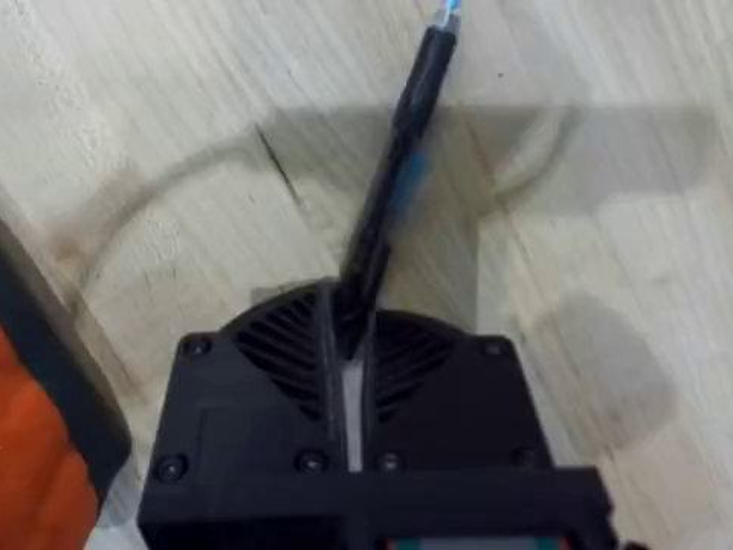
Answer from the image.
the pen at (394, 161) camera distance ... 19.4 cm
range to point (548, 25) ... 19.0 cm
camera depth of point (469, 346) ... 15.6 cm
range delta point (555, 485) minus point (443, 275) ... -10.4 cm
